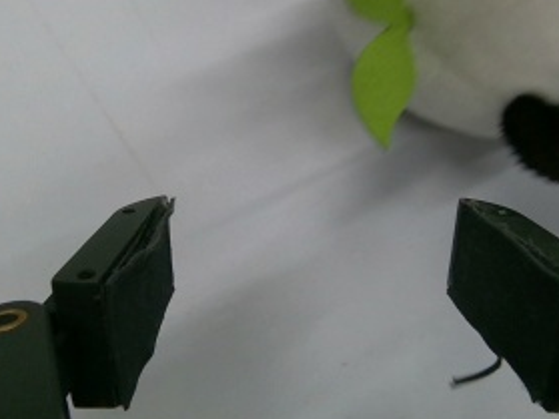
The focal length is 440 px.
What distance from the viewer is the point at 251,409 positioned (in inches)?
4.75

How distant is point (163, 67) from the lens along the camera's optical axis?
173mm

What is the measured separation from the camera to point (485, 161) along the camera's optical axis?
16.4 centimetres

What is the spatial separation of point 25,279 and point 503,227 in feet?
0.430

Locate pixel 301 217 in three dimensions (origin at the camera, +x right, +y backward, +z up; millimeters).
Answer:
(7, -148, -3)

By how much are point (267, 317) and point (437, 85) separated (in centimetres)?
8.4

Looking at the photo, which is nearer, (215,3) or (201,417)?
(201,417)

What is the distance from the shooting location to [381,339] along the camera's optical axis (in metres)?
0.132

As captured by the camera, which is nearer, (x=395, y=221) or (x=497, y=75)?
(x=497, y=75)

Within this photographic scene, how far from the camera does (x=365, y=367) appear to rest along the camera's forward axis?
0.420 feet

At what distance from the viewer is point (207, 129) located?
0.161 m

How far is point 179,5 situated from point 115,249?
0.152 metres

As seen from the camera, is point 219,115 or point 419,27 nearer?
point 419,27

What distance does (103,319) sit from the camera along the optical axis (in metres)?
0.067

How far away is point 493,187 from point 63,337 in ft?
0.486

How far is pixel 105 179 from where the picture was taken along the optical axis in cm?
14.9

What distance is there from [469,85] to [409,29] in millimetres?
22

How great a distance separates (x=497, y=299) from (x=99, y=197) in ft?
0.400

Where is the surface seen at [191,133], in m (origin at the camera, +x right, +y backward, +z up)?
(-0.033, -0.160, 0.028)

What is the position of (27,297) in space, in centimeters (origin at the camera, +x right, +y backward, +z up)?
(-7.6, -12.9, -2.6)

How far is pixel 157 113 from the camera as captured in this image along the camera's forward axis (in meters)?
0.163
